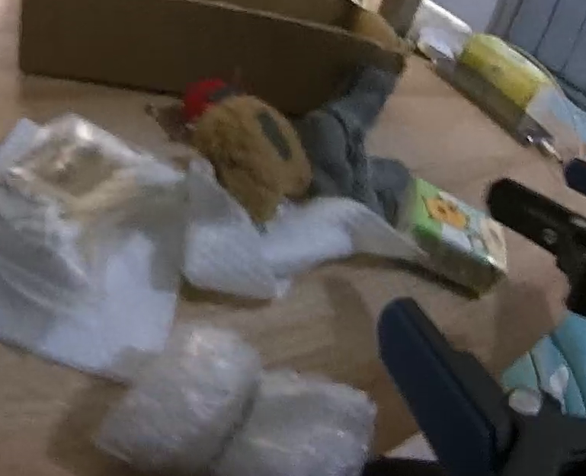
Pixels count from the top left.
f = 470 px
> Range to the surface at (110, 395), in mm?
143
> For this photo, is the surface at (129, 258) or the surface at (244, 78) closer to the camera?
surface at (129, 258)
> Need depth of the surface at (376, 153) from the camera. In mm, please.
325
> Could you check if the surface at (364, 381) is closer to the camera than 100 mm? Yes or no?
no
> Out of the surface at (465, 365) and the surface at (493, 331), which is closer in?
surface at (465, 365)
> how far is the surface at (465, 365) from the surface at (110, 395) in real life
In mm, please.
112
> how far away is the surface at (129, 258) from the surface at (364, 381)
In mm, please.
109
